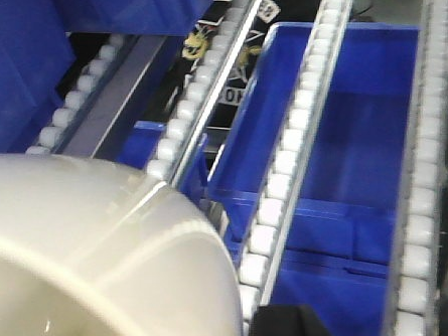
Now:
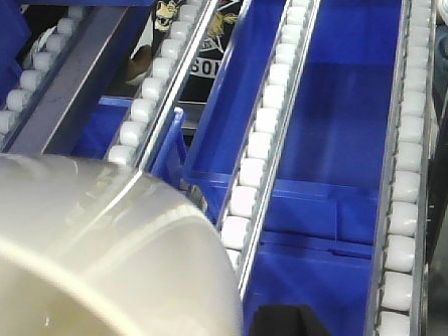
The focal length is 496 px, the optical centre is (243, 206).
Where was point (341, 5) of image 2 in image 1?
[361, 39]
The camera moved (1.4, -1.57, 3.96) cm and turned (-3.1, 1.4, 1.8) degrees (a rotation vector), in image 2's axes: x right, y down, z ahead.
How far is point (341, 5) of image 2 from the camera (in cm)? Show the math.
Same point in image 1: (361, 39)
Lens distortion: small
With the camera's turn undone = (361, 39) rotated by (3.1, -1.4, -1.8) degrees = (345, 6)
Shift in x = 345 − 341 = 4 px, too small to triangulate
Estimated depth ≈ 92.9 cm
